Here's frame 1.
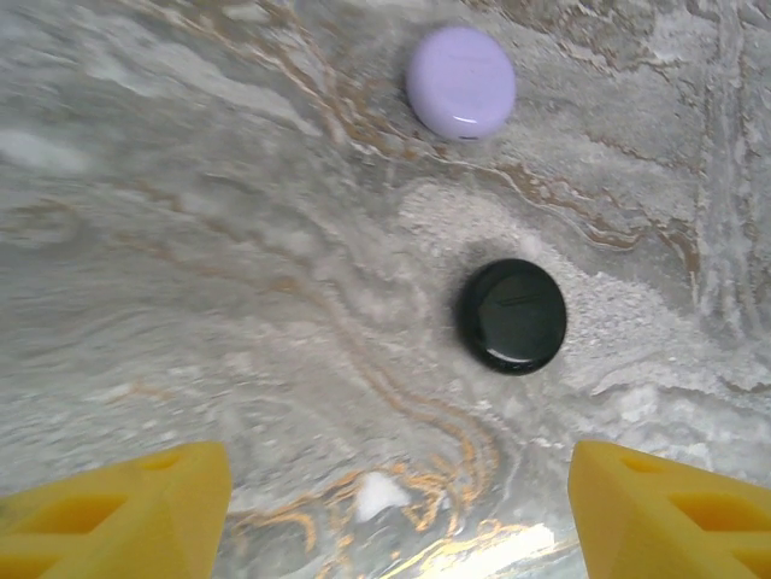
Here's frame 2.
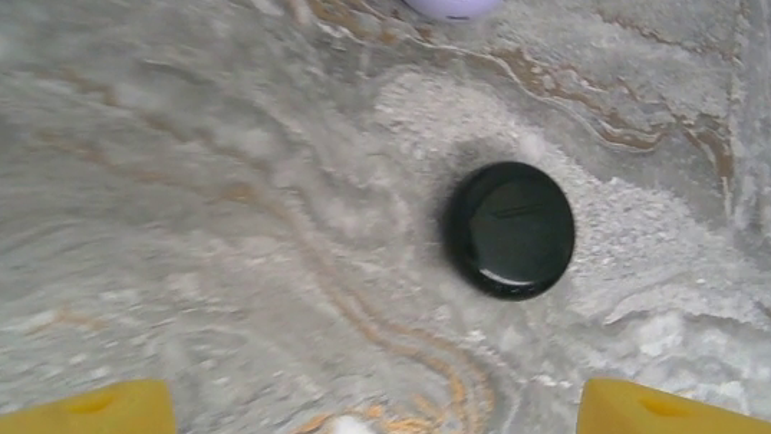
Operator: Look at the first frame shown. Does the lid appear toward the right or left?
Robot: Right.
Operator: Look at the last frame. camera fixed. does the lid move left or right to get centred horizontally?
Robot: Left.
